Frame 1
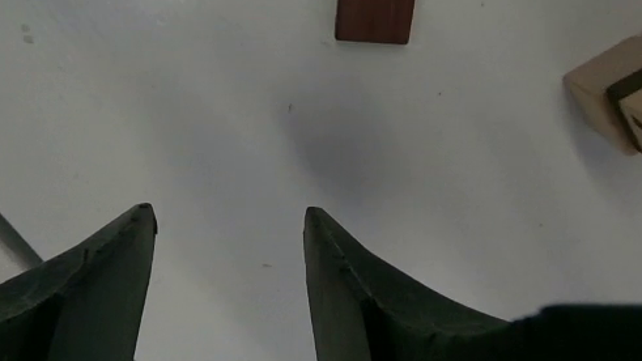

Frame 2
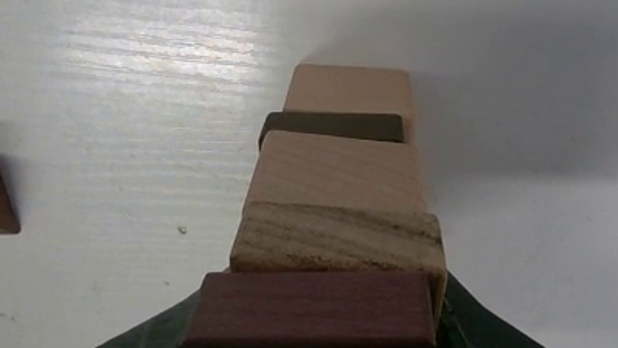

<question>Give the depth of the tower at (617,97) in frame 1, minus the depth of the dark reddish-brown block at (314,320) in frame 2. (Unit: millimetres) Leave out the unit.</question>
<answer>99</answer>
